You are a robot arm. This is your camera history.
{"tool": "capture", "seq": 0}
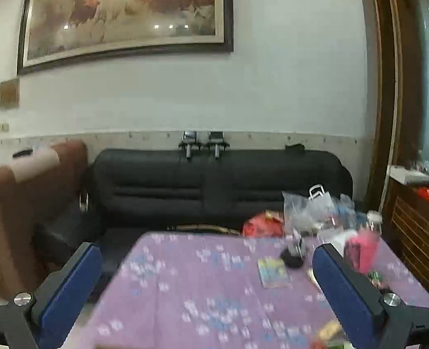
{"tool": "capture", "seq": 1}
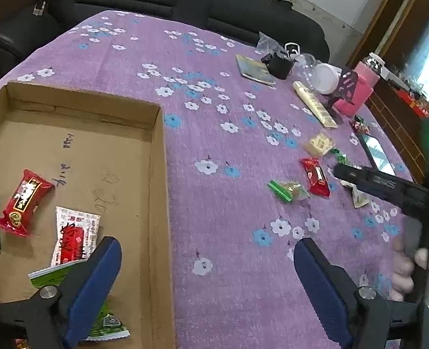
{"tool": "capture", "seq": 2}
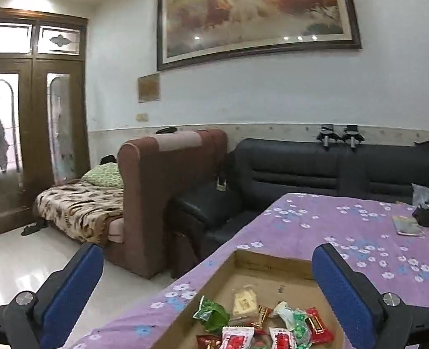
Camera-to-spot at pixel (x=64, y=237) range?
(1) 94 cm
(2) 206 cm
(2)

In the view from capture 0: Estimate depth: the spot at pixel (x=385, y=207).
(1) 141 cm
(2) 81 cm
(1)

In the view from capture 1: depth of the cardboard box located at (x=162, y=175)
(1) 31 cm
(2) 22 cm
(2)

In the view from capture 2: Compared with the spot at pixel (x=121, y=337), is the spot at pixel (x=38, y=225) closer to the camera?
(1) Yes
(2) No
(2)

